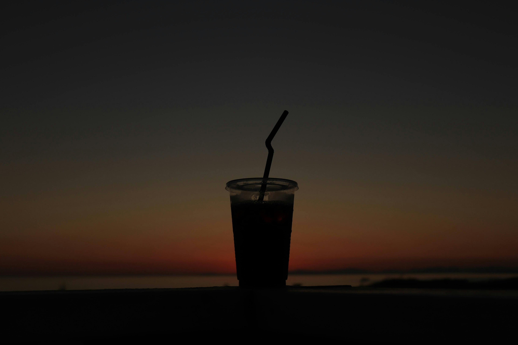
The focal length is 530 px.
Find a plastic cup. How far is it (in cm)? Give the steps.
Location: (262, 230)
Endpoints: (261, 177), (262, 286)
Apparent size = √((262 - 261)² + (286 - 177)²) = 109 px
Physical size ≈ 14.3 cm
Depth = focal length · physical size / apparent size = 530 · 14.3 / 109 = 69.5 cm
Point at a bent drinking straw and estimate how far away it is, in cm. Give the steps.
Location: (271, 153)
Endpoints: (259, 200), (284, 110)
Apparent size = √((284 - 259)² + (200 - 110)²) = 93 px
Physical size ≈ 12.8 cm
Depth = focal length · physical size / apparent size = 530 · 12.8 / 93 = 72.9 cm
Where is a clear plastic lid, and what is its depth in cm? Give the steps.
Location: (258, 183)
Endpoints: (226, 185), (298, 185)
Apparent size = 298 - 226 = 72 px
Physical size ≈ 9.6 cm
Depth = focal length · physical size / apparent size = 530 · 9.6 / 72 = 70.7 cm
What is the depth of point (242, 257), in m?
0.685
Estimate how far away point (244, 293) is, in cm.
54.9
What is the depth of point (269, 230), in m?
0.686
